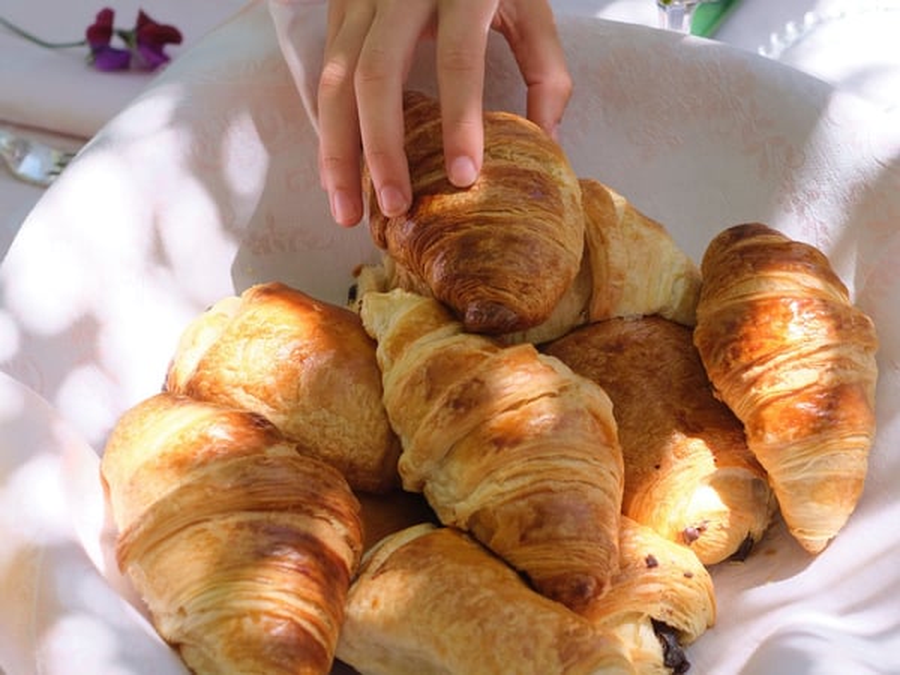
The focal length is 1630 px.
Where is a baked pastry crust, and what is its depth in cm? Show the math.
Position in the image: (791, 371)
Endpoints: (746, 224), (839, 530)
Span in pixels = sqrt((839 - 746)**2 + (530 - 224)**2) = 320 px
True span ~ 11.1 cm
Depth = focal length * true span / span in pixels = 1630 * 11.1 / 320 = 56.5 cm
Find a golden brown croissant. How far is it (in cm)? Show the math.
Position in the image: (603, 272)
Endpoints: (360, 290), (696, 266)
Span in pixels = sqrt((696 - 360)**2 + (290 - 266)**2) = 337 px
True span ~ 12.6 cm
Depth = focal length * true span / span in pixels = 1630 * 12.6 / 337 = 60.9 cm
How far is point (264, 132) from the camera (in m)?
0.680
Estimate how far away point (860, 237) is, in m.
0.633
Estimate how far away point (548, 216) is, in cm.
57.4
